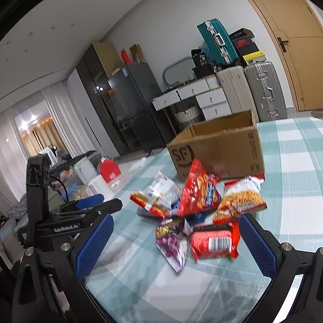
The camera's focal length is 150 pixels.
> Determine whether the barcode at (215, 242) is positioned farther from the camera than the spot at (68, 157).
Nope.
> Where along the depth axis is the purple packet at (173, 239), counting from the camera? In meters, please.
0.182
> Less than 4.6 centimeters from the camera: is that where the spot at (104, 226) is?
Nope.
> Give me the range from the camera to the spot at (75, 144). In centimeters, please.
315.4
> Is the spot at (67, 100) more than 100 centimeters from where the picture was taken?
Yep.
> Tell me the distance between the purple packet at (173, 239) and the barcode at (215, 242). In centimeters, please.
5.6
